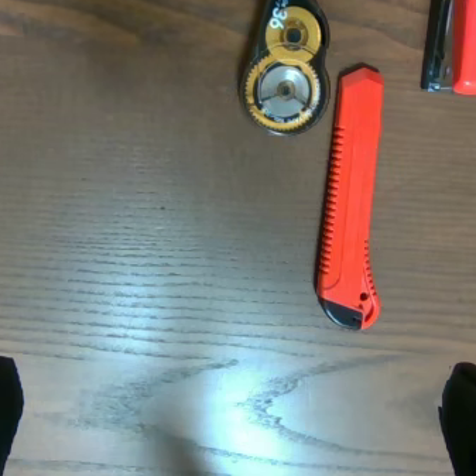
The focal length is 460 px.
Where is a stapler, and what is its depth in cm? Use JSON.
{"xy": [466, 24], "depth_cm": 21.7}
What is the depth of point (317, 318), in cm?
28.5
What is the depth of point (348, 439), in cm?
30.7
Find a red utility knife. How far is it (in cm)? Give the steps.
Pixel: (346, 291)
Endpoints: (347, 326), (352, 71)
Size in the image = √((352 - 347)² + (326 - 71)²) = 255 px
True size ≈ 14.5 cm
Depth = focal length · true size / size in the image = 460 · 14.5 / 255 = 26.2 cm
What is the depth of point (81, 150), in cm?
24.8
